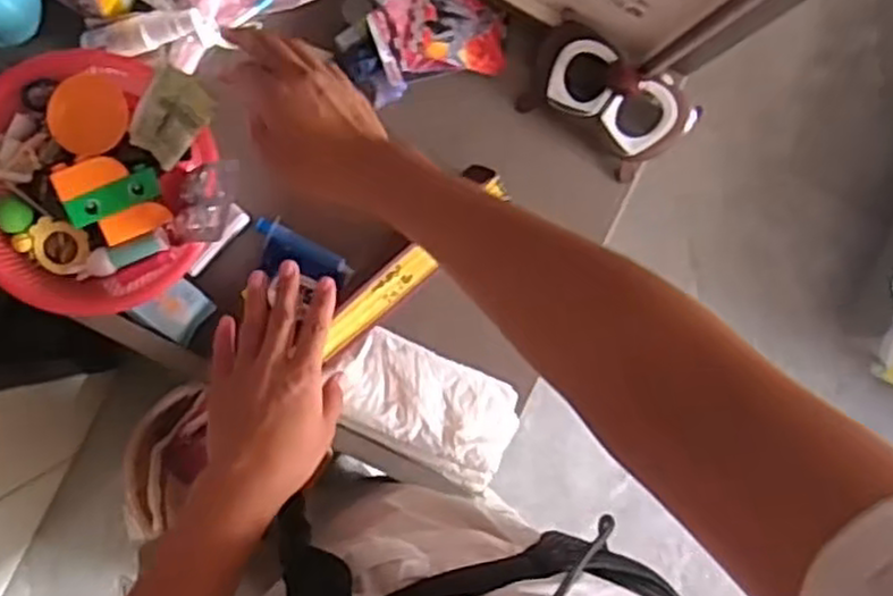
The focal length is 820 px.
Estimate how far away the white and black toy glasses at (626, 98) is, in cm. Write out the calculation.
Opposite edges: (554, 49), (676, 139)
True size ≈ 12.1 cm
Size in the image = sqrt((676 - 554)^2 + (139 - 49)^2) = 152 px
Distance from the camera = focal length * true size / size in the image = 820 * 12.1 / 152 = 65.3 cm
